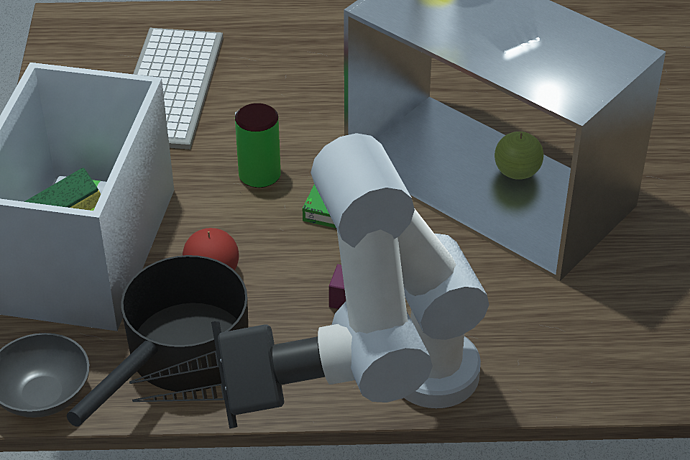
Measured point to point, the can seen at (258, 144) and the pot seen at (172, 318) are 1.0 feet apart.
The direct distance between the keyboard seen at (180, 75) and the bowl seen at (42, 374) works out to 2.2 feet.
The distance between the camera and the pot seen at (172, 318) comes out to 6.8 feet.
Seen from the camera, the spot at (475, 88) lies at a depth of 8.0 feet.
